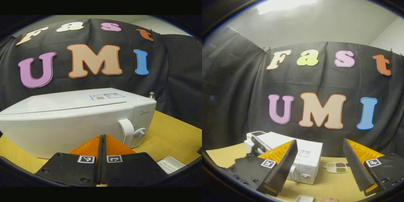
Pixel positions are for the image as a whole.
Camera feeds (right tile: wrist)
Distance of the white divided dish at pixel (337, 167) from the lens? Approximately 48.4 centimeters.
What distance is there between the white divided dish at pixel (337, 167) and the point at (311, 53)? Approximately 121.8 centimeters.
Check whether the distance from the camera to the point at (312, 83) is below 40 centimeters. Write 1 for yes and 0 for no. 0
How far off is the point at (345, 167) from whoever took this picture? Approximately 46.6 centimeters.
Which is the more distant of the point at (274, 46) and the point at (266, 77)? The point at (274, 46).
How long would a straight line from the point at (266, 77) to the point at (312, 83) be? Approximately 56.5 centimeters.
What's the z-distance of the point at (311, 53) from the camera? Approximately 81.4 centimeters.
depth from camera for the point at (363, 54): Approximately 62.8 centimeters.
